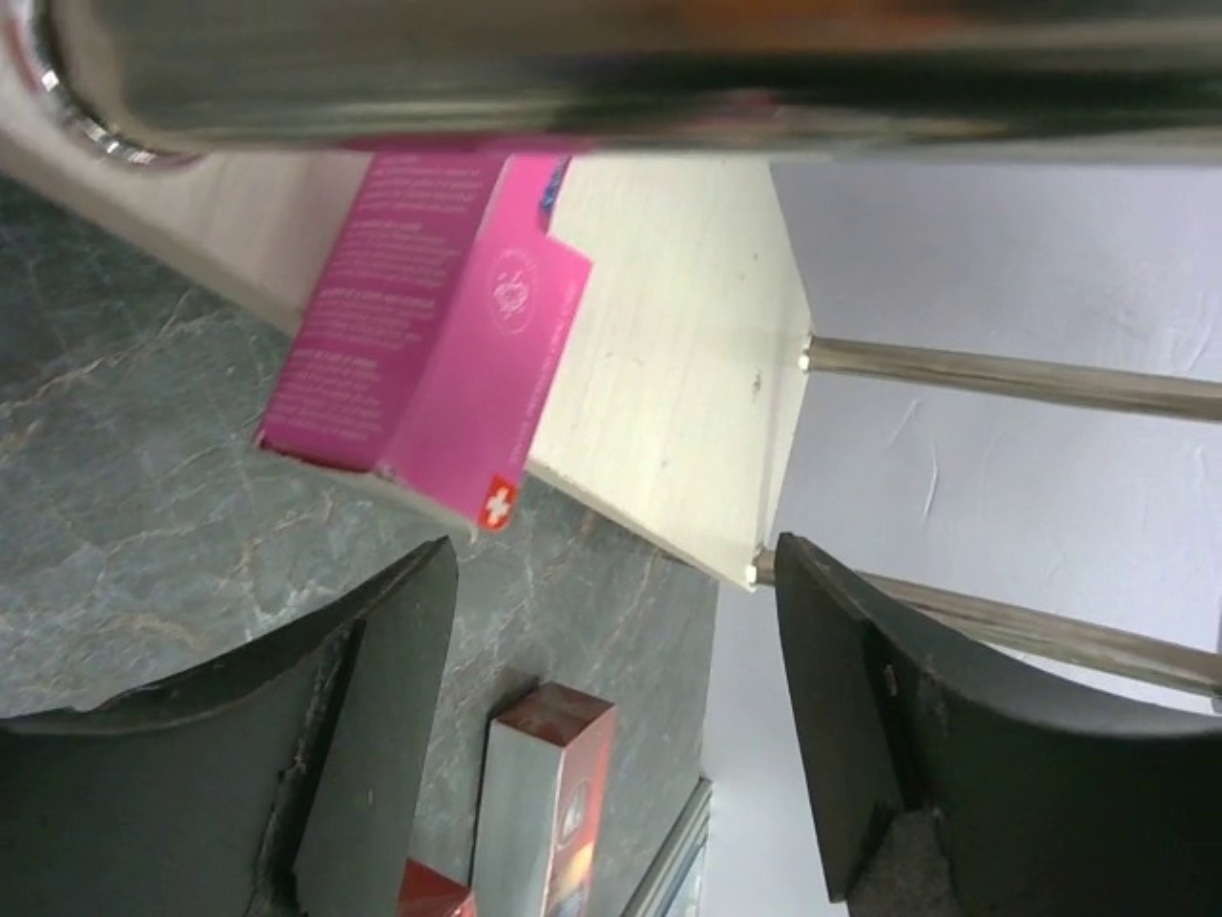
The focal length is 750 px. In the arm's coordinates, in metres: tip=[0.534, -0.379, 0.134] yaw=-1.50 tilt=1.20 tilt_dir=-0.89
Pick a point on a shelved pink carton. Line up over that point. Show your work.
Shelved pink carton: pixel (430, 316)
Spot straight below the gripper: (214, 473)
Offset right in the image ≈ -0.024 m, ignoring height (the point only appears right of the landing spot because of the viewpoint)
Offset up in the image ≈ 0.049 m
Image right, in the arm's axes = (cos(yaw), sin(yaw)) = (cos(-1.50), sin(-1.50)) = (0.071, -0.997)
Image up, in the arm's axes = (-sin(yaw), cos(yaw)) = (0.997, 0.071)
Move = offset right · image right + offset up · image up = -0.024 · (0.071, -0.997) + 0.049 · (0.997, 0.071) = (0.047, 0.027) m
Target = tip + move = (0.534, -0.379) + (0.047, 0.027) = (0.581, -0.352) m
Distance to move = √(0.047² + 0.027²) = 0.054 m
Lined up already (within 0.02 m)? 0.054 ≥ 0.02, so no
